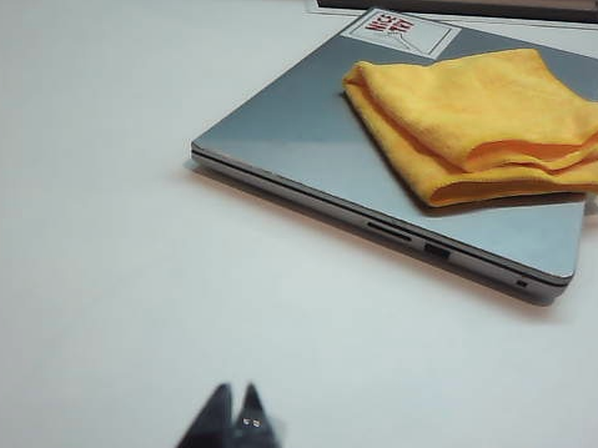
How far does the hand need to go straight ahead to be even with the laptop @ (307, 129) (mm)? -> 282 mm
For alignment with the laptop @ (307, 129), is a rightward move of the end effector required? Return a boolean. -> true
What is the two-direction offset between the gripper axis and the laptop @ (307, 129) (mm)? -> right by 16 mm, then down by 74 mm
